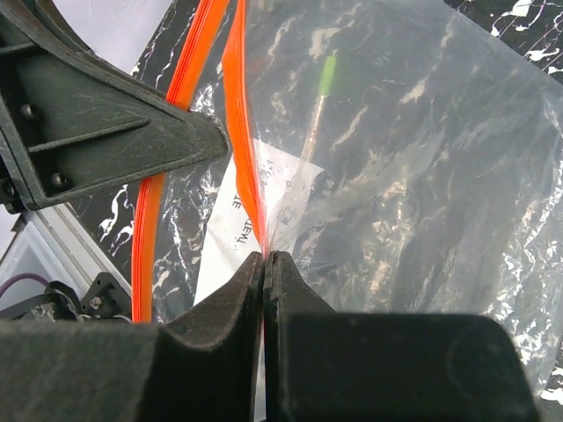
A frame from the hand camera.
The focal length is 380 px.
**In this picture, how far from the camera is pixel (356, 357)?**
0.031 metres.

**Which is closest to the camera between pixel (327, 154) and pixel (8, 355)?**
Pixel (8, 355).

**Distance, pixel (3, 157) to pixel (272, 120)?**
0.297 metres.

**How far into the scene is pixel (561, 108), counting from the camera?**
0.296 metres.

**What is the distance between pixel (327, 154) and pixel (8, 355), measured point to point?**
0.363 metres.

